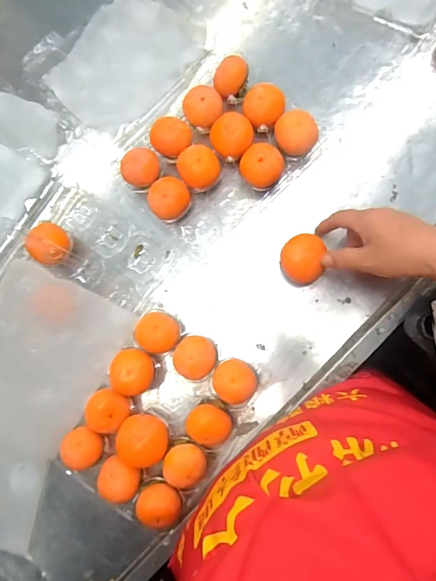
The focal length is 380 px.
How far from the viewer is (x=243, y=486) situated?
0.31m

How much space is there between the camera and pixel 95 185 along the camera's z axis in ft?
1.64

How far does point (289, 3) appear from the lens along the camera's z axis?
0.49 meters

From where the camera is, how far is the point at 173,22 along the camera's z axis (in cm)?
50.1

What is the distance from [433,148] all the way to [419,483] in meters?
0.41

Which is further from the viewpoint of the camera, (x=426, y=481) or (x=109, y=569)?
(x=109, y=569)

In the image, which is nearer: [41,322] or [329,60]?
[41,322]

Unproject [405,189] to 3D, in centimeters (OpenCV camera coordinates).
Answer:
(22.6, -12.2, 45.8)

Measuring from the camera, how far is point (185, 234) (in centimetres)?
47.3

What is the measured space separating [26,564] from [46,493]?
0.09m

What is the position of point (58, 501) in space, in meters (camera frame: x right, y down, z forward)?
(-0.199, 0.264, 0.473)

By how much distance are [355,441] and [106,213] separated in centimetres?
39.2

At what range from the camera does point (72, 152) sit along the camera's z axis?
498 mm

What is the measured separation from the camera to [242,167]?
0.45m

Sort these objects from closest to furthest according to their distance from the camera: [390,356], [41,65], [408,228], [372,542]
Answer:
[372,542] → [408,228] → [41,65] → [390,356]

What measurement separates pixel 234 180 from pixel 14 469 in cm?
46.3

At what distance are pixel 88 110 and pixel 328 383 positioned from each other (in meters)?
0.46

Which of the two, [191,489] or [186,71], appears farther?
[186,71]

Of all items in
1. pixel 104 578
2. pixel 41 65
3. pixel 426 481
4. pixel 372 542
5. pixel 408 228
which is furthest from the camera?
pixel 41 65

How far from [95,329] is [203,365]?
0.14 m

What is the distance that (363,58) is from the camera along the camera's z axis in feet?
1.57

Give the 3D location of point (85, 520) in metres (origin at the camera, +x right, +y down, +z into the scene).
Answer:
(-0.164, 0.284, 0.469)

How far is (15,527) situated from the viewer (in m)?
0.47
